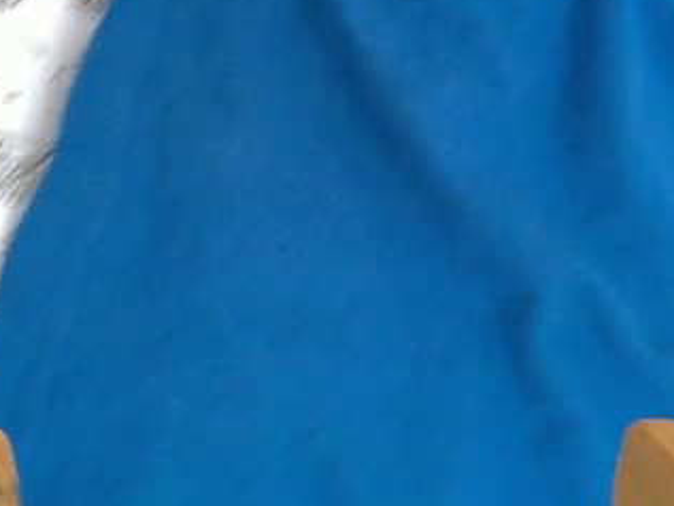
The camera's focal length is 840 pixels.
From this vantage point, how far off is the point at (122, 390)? 18.3cm
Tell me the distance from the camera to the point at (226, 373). 19.5cm
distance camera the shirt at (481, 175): 22.4cm
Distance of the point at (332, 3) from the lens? 20.0cm
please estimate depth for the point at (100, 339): 18.0cm
